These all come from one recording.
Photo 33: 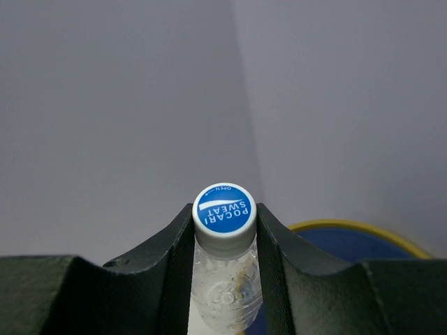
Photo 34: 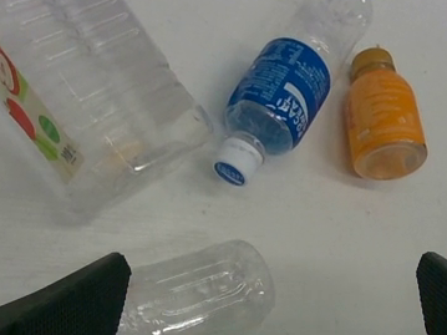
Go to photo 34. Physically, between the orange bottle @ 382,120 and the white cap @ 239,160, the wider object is the orange bottle.
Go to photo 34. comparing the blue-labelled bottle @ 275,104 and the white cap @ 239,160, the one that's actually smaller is the white cap.
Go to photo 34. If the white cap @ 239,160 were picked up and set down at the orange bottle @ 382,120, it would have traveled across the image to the right.
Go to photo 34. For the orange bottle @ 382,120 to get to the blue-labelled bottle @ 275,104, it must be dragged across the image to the left.
